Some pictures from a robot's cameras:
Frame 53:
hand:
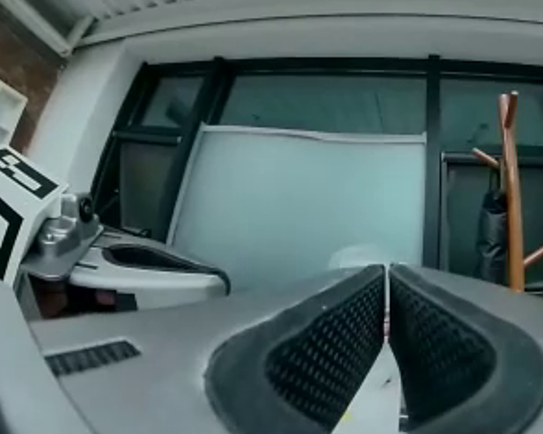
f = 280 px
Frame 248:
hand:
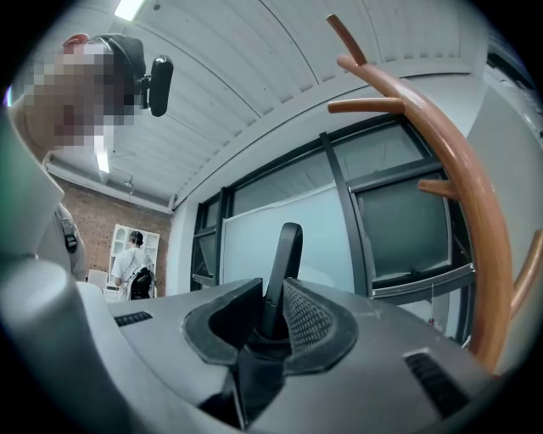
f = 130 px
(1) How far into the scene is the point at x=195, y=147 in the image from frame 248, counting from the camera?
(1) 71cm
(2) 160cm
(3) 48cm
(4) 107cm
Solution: (2) 160cm
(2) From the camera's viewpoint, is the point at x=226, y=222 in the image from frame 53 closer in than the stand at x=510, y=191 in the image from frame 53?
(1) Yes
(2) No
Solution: (2) No
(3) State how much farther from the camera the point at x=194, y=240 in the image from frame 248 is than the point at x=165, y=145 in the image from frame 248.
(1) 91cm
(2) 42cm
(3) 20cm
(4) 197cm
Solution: (1) 91cm
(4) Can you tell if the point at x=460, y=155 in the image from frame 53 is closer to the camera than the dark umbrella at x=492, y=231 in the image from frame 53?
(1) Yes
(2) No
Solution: (2) No
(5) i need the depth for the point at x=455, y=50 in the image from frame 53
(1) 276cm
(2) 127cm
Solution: (2) 127cm
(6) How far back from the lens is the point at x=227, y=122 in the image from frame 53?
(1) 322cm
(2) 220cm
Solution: (2) 220cm
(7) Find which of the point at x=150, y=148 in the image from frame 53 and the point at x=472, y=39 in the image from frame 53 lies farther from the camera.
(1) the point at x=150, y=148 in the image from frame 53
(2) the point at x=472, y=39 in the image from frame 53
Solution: (1) the point at x=150, y=148 in the image from frame 53
